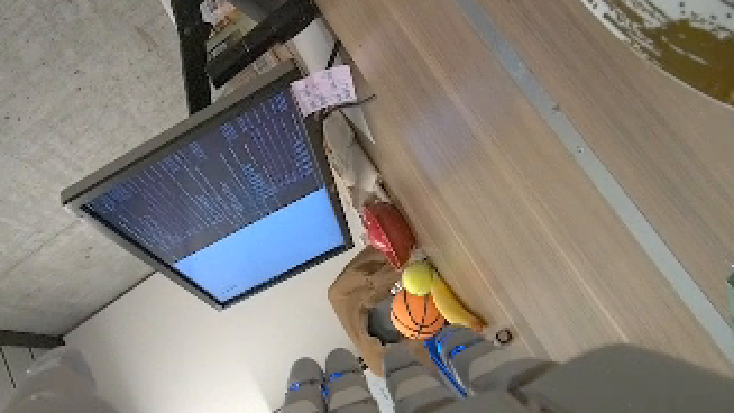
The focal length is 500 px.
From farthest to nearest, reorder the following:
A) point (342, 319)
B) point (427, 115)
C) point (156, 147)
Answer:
point (342, 319) > point (156, 147) > point (427, 115)

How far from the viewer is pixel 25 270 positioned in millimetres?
1694

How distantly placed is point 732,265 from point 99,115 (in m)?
1.48

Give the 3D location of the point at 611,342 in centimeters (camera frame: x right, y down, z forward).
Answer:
(17.0, 9.4, 40.6)

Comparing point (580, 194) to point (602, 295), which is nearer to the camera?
point (580, 194)

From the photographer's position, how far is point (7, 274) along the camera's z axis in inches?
64.93

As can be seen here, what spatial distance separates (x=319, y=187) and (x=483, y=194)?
48.0 cm

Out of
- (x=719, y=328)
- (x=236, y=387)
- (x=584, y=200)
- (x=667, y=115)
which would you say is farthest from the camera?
(x=236, y=387)

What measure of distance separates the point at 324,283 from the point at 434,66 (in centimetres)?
188.6

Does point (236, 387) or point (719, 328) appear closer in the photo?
point (719, 328)

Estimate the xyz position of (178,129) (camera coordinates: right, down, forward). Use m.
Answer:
(-0.254, -0.098, 0.656)

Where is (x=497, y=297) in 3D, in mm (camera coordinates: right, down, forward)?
(162, 114, 709)

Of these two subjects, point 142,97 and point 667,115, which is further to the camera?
point 142,97

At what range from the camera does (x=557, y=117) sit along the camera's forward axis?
32.7 cm

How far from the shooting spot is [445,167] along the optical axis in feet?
1.77

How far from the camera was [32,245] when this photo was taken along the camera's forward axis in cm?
162.0

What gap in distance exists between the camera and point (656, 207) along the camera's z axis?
0.956 feet

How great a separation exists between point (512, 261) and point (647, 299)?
6.80 inches

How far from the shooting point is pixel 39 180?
55.61 inches

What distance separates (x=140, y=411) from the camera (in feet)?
7.01

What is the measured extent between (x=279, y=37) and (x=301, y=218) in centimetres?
35.9

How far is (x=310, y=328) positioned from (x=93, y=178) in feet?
5.45

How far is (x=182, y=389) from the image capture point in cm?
215.8
